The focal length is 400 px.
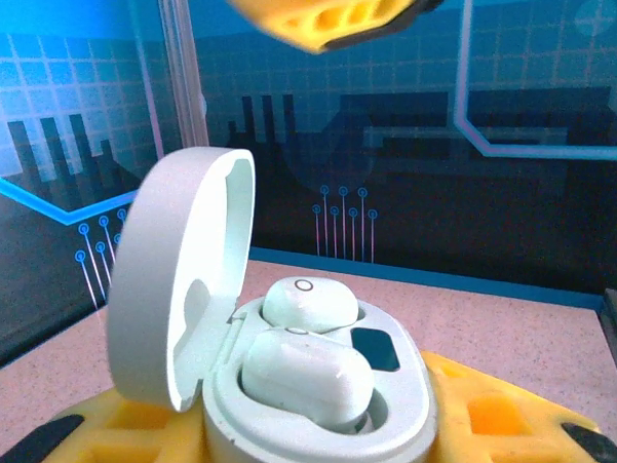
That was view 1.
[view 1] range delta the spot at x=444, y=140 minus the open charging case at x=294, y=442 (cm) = 56.7
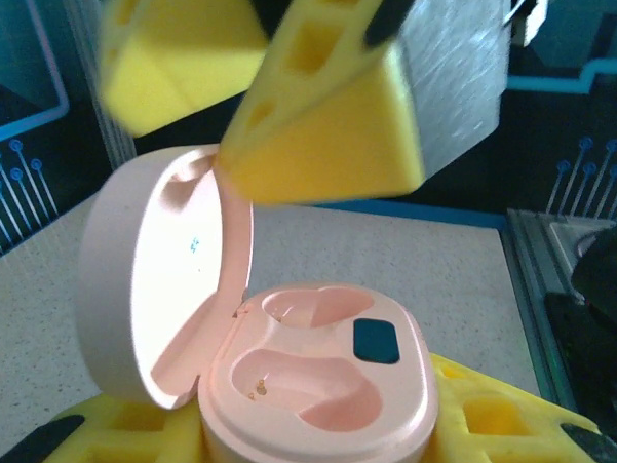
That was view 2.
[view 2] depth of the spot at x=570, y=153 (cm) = 59.4
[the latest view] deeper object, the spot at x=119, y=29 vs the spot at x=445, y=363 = spot at x=119, y=29
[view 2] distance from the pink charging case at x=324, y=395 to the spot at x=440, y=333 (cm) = 41.3
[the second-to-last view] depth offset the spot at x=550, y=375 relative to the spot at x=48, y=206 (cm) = -14.1
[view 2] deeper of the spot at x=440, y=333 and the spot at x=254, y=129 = spot at x=440, y=333
